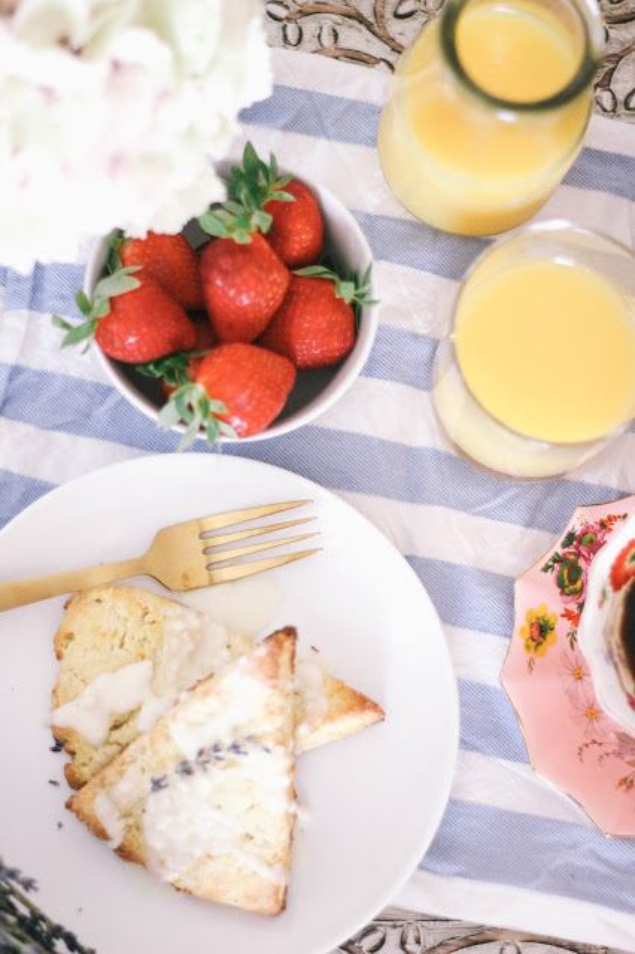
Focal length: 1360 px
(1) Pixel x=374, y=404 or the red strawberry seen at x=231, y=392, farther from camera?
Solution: pixel x=374, y=404
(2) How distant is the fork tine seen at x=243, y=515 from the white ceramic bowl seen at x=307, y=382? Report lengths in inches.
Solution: 2.4
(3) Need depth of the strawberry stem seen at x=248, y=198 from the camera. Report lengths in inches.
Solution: 20.3
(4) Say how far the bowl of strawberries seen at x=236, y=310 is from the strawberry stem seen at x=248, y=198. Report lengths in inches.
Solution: 1.7
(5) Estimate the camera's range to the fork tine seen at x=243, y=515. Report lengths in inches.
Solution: 22.1
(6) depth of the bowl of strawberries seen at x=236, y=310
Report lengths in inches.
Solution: 20.4
